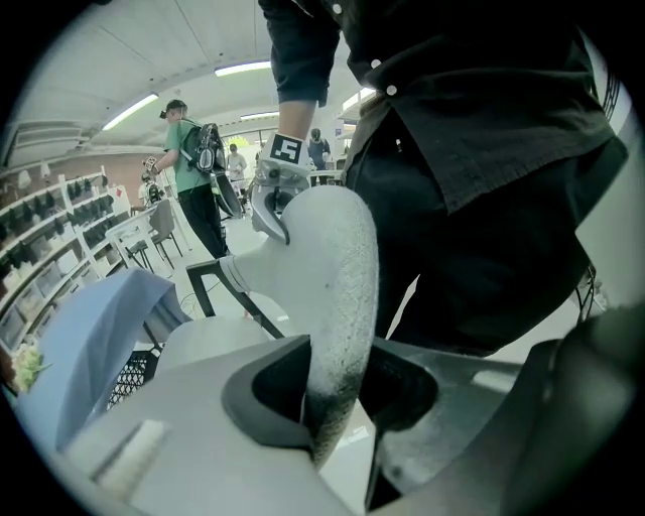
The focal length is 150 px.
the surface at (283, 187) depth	24 cm
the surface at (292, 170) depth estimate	23 cm
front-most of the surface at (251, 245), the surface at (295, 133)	The surface at (295, 133)
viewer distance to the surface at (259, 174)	21 cm
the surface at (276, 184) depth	23 cm
